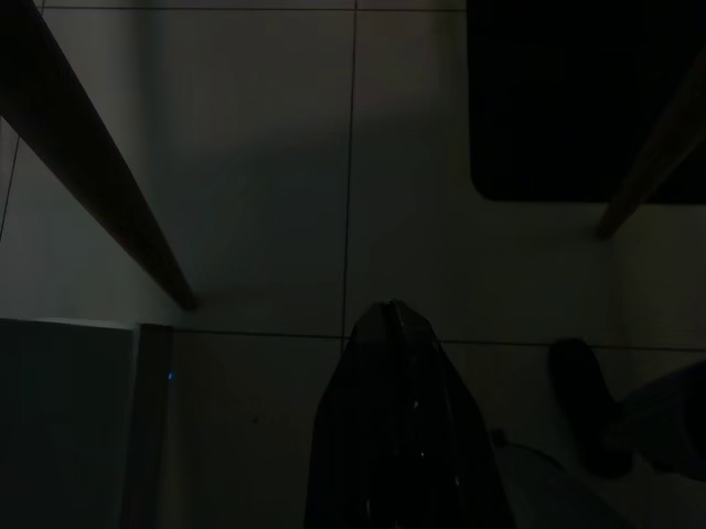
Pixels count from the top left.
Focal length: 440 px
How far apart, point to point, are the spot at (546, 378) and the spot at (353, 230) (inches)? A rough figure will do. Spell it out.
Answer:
fourteen inches
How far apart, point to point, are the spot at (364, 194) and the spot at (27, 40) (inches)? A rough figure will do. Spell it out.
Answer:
twenty inches
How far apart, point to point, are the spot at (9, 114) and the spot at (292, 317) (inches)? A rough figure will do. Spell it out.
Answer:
eighteen inches
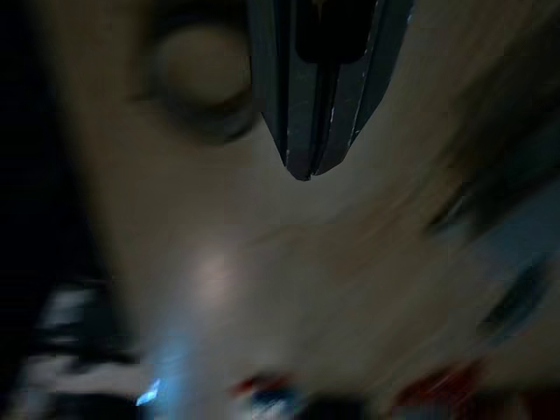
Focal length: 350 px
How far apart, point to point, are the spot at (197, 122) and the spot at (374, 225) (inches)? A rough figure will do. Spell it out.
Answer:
five inches
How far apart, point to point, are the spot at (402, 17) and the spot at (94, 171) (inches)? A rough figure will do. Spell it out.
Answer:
six inches
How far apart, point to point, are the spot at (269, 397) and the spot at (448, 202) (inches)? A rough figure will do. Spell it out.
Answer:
fifteen inches
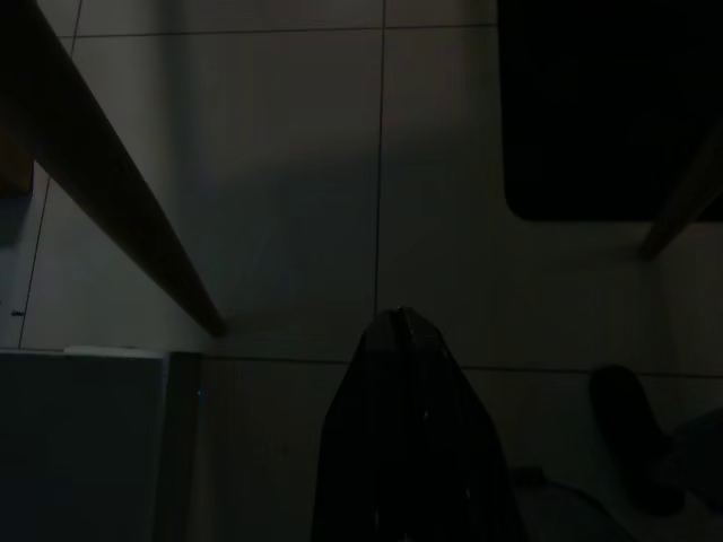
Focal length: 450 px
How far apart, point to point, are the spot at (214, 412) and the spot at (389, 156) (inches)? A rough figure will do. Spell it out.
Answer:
nineteen inches
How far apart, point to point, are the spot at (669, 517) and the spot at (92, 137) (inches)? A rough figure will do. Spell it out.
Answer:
thirty inches
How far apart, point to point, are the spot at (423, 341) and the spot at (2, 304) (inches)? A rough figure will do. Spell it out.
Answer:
thirty-four inches
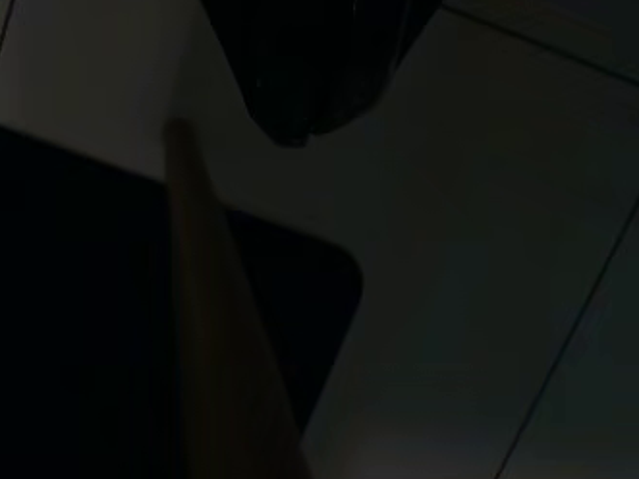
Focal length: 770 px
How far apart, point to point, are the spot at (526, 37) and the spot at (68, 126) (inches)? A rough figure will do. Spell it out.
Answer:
sixteen inches
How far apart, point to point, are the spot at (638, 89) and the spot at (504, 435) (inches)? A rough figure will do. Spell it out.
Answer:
fourteen inches
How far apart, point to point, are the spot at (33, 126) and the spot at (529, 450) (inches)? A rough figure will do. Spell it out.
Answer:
twenty-three inches
